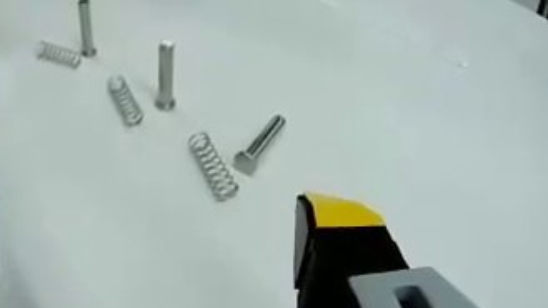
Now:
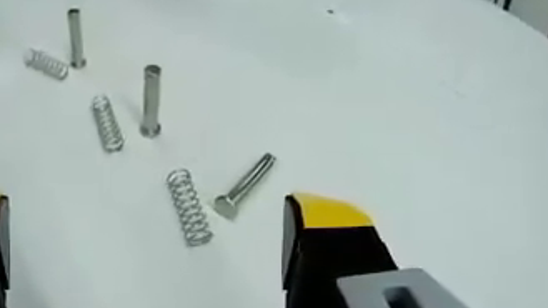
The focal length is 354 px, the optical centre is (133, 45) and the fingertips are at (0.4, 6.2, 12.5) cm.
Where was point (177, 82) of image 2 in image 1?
[186, 63]
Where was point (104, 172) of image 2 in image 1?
[123, 146]
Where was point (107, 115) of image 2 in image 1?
[124, 93]
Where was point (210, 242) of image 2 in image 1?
[236, 195]
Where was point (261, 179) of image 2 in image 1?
[276, 134]
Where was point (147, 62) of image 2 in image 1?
[160, 41]
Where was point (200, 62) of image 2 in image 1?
[205, 44]
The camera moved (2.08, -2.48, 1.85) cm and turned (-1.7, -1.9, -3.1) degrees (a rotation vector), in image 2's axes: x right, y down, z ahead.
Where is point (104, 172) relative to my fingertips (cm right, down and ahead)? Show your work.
Match in image 1: (123, 146)
Lens distortion: too large to triangulate
Estimated depth ~ 23.8 cm
Right of the camera ~ -2.1 cm
Down from the camera ~ 9.0 cm
Offset = (right, down, depth) - fingertips = (-2.1, 9.0, 23.8) - (0.4, 6.2, 12.5) = (-2.5, 2.8, 11.3) cm
Would closing now pinch that exact spot? no
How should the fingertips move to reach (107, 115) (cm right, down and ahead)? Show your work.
Match in image 1: (124, 93)
Lens distortion: small
Without the rotation = (124, 93) rotated by (1.7, 1.9, 3.1) degrees = (133, 82)
Shift in y = 82 - 115 = -33 px
Pixels from centre = 82 - 45 = 37 px
Depth = (focal length * move down - pixels from centre * move ahead) / shift = (354 * (-2.48) - 37 * 1.85) / (-33) = (-877.92 - 68.45) / (-33) = -946.37 / (-33) = 28.7 cm
Right of the camera = (x - centre x) * depth / focal length = (107 - 133) * 28.7 / 354 = -2.1 cm
Down from the camera = (y - centre y) * depth / focal length = (115 - 45) * 28.7 / 354 = 5.7 cm
Offset = (right, down, depth) - fingertips = (-2.1, 5.7, 28.7) - (0.4, 6.2, 12.5) = (-2.5, -0.5, 16.2) cm
Would closing now pinch that exact spot? no
